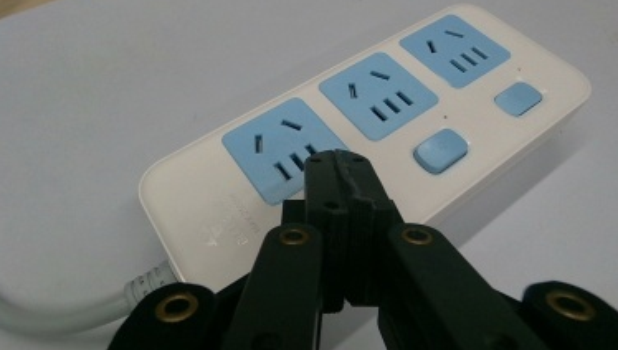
So how far away from us is the spot at pixel (x=537, y=86) in this picture?
137 millimetres
Compute the depth of the spot at pixel (x=410, y=20) in camera coordinates.
202 millimetres
Depth to the spot at pixel (x=119, y=180), please.
152 millimetres
